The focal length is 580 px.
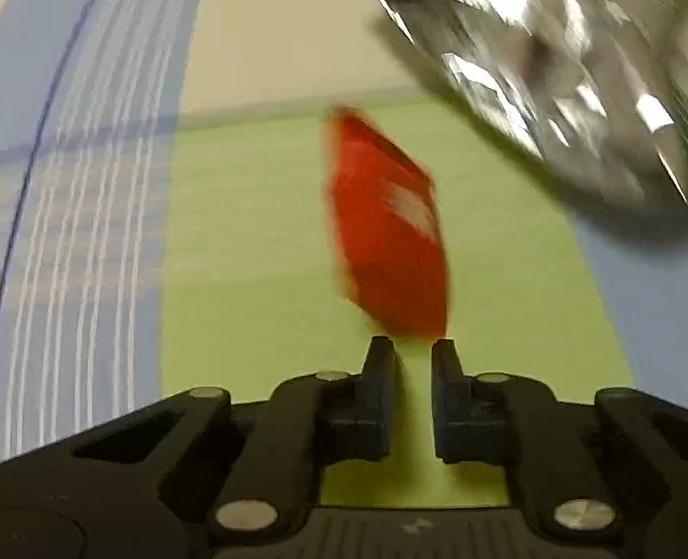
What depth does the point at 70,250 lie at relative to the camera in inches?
8.04

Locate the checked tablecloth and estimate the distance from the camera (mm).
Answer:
(119, 89), 245 mm

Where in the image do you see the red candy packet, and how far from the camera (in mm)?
[386, 224], 153 mm

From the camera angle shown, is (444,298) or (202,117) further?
(202,117)

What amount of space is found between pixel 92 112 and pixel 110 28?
2.53 inches

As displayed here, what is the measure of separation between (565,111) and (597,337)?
0.256 ft

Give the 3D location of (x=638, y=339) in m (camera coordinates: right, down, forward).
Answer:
(0.095, 0.021, 0.170)

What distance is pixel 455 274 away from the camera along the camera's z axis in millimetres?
188

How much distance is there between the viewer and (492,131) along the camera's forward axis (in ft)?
0.712

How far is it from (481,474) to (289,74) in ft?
0.587

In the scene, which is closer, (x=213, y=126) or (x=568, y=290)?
(x=568, y=290)

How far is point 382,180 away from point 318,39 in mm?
128

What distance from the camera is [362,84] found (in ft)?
0.768

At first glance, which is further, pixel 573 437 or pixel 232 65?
pixel 232 65

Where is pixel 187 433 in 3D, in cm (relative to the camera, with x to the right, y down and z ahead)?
(-2.4, 2.4, 8.4)

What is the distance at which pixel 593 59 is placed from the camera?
0.176 meters

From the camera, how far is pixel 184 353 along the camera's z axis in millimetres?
182

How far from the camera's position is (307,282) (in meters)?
0.191

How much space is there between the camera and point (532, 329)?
176 millimetres
